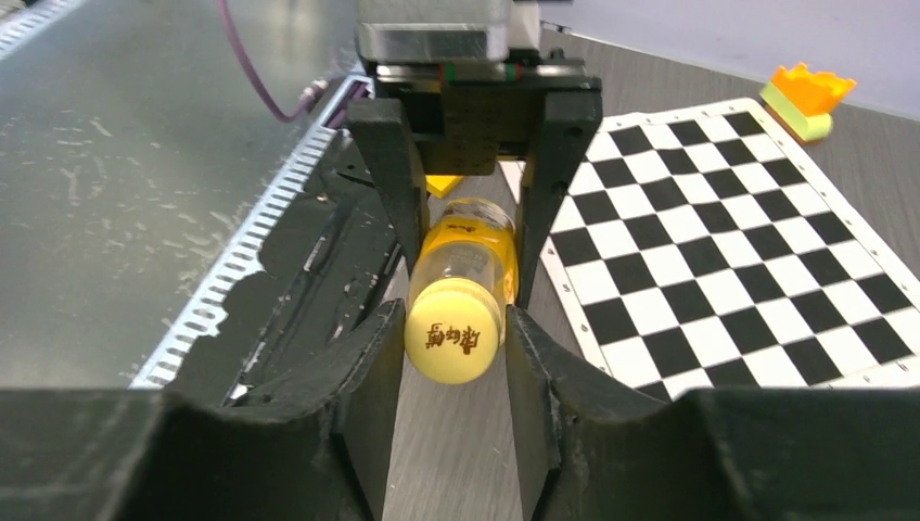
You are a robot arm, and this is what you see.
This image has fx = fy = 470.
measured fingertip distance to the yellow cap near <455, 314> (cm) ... 0.5
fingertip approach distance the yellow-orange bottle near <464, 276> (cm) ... 1.4
